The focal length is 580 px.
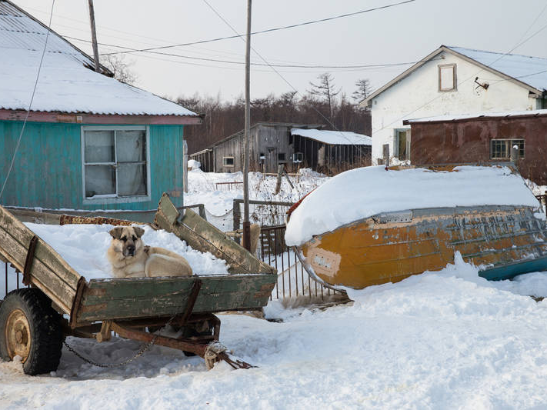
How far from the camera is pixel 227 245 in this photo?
21.0ft

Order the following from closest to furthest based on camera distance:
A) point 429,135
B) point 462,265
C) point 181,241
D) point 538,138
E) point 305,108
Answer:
point 181,241 < point 462,265 < point 538,138 < point 429,135 < point 305,108

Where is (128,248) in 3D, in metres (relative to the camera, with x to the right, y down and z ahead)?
(-1.35, 0.41, 5.43)

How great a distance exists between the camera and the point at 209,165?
45.0m

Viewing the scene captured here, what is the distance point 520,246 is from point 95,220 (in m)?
6.39

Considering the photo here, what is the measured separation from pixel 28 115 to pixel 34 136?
55 cm

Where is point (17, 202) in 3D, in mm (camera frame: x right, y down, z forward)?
(-4513, -41, 10213)

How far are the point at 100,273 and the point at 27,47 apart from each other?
28.9ft

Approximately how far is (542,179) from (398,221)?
43.0ft

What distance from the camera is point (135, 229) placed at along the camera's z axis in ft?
18.4

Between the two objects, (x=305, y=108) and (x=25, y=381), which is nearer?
(x=25, y=381)

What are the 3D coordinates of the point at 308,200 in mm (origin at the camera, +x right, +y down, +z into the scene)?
(477, -64, 8029)

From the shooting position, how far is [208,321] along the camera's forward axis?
5.66 metres

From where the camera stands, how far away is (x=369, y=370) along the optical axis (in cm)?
484

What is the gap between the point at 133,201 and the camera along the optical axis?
11598 millimetres

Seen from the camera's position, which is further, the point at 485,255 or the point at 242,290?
the point at 485,255

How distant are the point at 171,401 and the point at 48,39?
11.6 m

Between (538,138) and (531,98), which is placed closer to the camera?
(538,138)

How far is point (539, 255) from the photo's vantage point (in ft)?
30.6

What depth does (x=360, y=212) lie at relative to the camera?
767cm

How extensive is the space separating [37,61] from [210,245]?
777 centimetres

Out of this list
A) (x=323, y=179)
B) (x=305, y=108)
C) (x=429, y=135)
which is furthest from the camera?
(x=305, y=108)

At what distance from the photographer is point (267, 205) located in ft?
45.0
